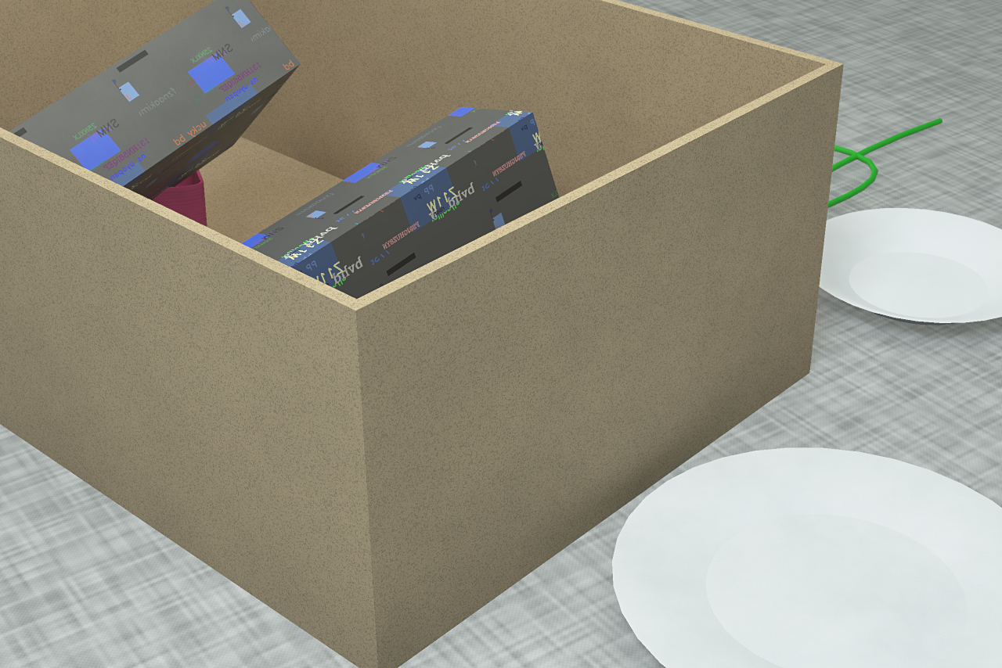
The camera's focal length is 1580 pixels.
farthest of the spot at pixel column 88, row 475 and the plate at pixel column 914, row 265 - the plate at pixel column 914, row 265
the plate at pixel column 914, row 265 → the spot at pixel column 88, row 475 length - 62 cm
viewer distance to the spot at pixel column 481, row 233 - 97 cm
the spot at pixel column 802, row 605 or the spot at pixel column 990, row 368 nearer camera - the spot at pixel column 802, row 605
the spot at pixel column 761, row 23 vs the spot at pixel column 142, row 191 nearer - the spot at pixel column 142, row 191
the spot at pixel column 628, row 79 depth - 107 cm
